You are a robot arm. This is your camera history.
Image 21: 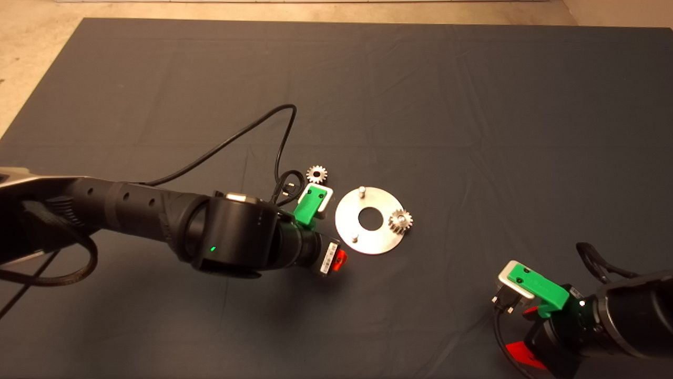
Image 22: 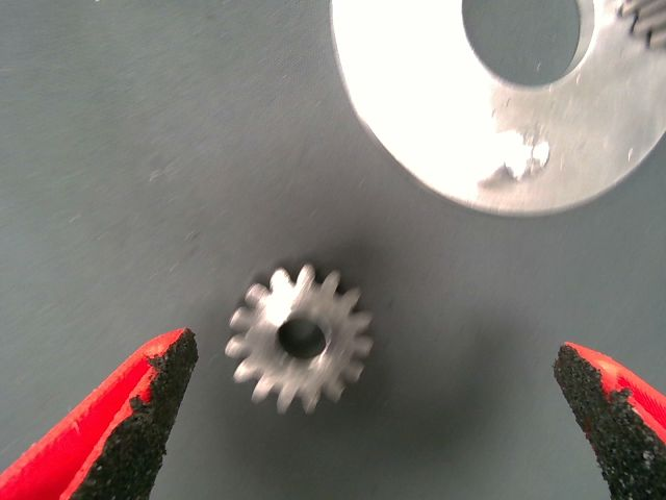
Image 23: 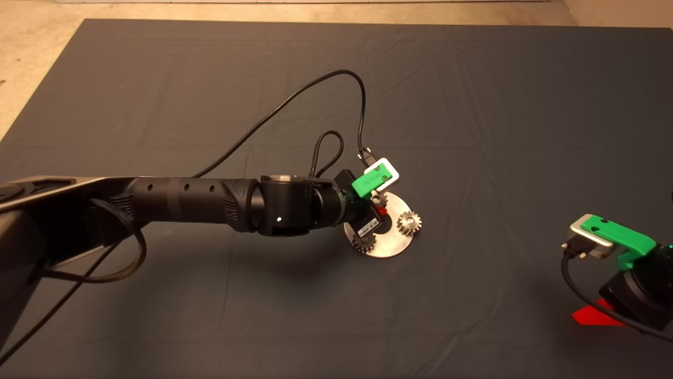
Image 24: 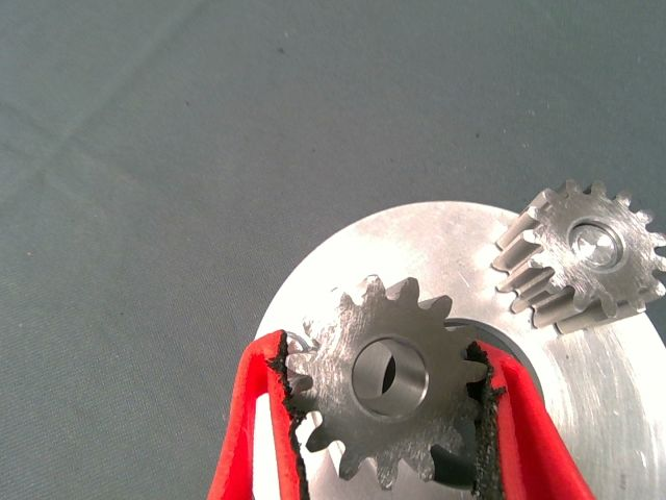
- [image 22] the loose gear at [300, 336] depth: 14.0 cm
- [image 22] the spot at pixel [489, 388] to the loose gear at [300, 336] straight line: 7.7 cm
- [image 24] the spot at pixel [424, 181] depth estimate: 14.9 cm
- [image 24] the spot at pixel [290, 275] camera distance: 13.7 cm
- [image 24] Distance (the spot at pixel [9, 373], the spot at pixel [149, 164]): 8.2 cm
